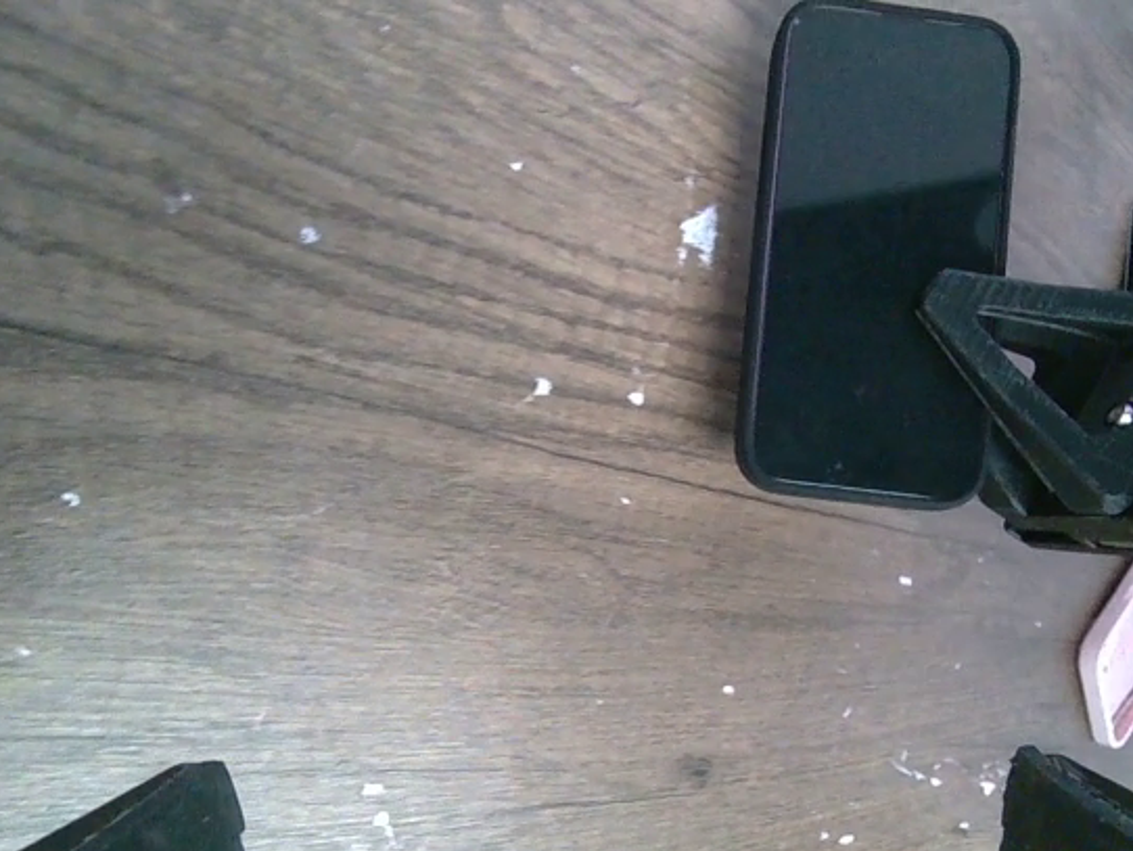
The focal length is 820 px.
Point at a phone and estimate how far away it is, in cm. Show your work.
Location: (891, 99)
Endpoints: (755, 242), (1005, 266)
Size in pixels = √((1005 - 755)² + (266 - 242)²) = 251 px
Physical size ≈ 7.8 cm
Depth = focal length × physical size / size in pixels = 820 × 7.8 / 251 = 25.5 cm
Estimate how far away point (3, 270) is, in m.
0.146
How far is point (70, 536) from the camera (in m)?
0.155
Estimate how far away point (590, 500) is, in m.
0.232
